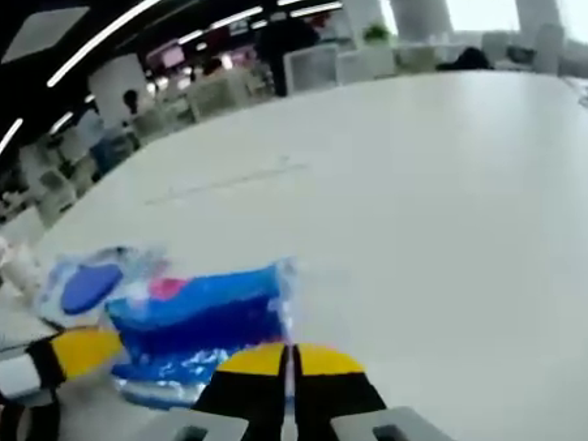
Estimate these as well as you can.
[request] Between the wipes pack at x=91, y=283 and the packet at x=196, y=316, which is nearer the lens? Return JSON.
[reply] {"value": "packet"}
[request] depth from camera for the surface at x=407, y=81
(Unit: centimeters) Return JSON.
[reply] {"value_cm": 68.0}
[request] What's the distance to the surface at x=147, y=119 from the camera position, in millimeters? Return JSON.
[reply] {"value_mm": 2493}
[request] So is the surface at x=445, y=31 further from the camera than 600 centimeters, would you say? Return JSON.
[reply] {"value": false}
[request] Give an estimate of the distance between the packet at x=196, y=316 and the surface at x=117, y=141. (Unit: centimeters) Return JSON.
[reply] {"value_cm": 377.5}
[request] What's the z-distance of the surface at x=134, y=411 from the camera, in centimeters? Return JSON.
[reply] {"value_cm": 12.6}
